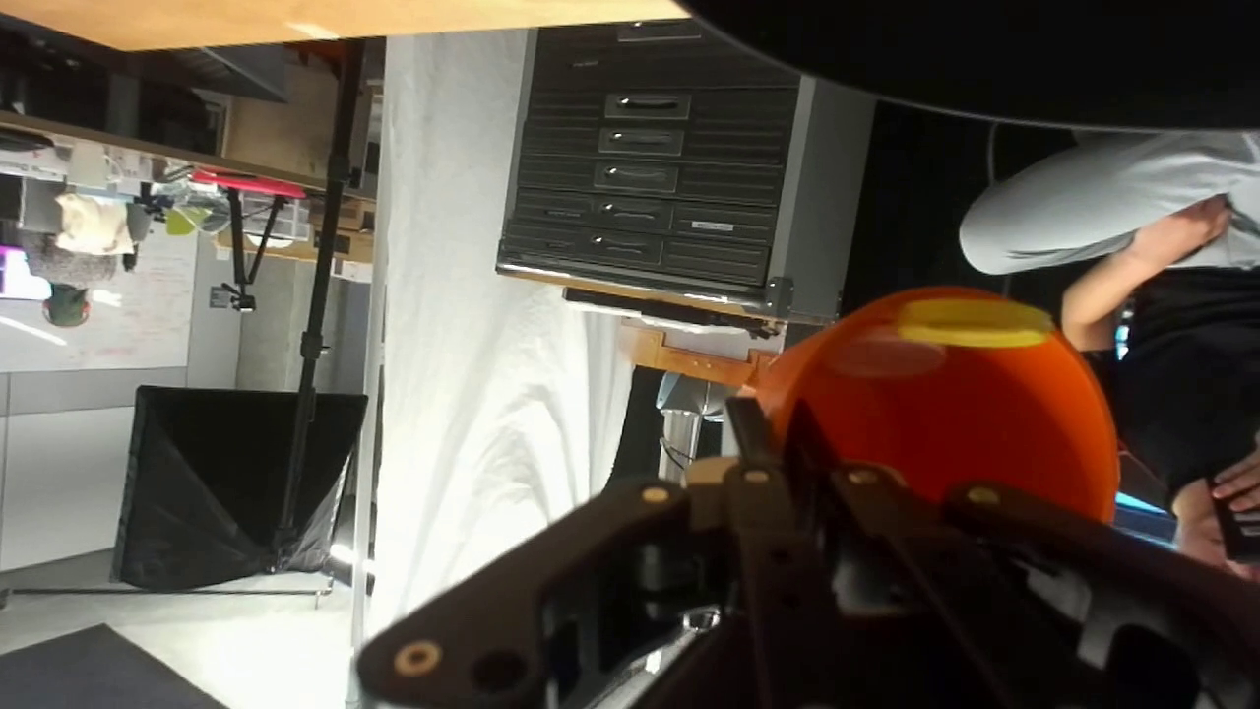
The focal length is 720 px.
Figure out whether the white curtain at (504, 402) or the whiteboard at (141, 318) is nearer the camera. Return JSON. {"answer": "white curtain"}
